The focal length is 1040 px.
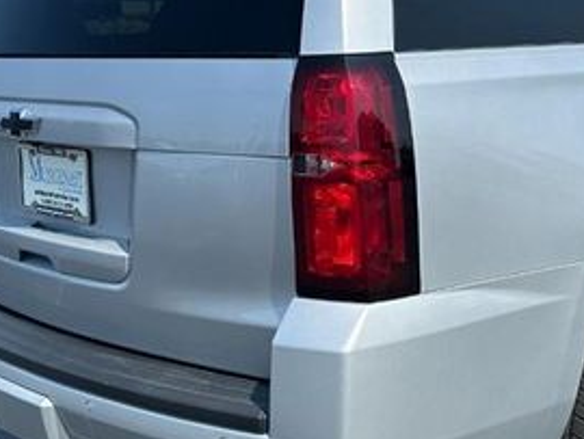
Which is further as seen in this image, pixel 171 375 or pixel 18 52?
pixel 18 52

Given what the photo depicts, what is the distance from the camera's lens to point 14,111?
2788 millimetres

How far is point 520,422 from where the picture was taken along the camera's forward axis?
2304mm

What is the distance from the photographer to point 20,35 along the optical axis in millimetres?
2929

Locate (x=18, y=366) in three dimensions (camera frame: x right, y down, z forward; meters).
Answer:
(-0.68, 0.37, 2.75)

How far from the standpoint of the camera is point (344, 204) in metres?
2.08

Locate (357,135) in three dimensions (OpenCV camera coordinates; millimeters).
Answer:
(132, -168, 2058)

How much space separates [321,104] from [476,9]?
19.6 inches

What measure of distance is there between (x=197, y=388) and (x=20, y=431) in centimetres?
63

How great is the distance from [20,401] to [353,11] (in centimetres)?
129

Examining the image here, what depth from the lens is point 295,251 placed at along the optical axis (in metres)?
2.14

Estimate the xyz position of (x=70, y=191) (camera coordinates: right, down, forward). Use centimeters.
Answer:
(-53, -7, 263)

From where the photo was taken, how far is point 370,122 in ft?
6.76

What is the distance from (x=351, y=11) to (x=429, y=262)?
536mm

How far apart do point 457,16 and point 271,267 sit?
69 cm

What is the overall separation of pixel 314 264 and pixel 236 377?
355 mm

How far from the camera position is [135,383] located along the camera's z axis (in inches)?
95.1

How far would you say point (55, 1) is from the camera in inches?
113

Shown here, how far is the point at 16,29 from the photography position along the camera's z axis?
2958 mm
